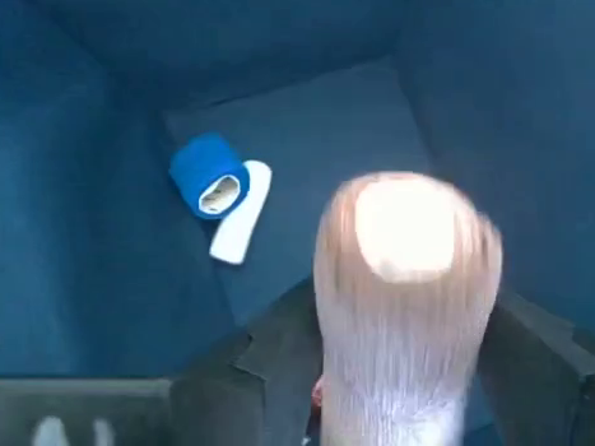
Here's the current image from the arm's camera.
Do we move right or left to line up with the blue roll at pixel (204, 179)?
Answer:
Left.
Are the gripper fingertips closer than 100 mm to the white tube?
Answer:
No.
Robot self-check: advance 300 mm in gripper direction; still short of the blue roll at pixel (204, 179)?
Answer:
No.
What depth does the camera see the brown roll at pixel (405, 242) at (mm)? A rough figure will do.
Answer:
78 mm.
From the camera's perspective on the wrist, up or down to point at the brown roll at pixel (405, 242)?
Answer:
Up.
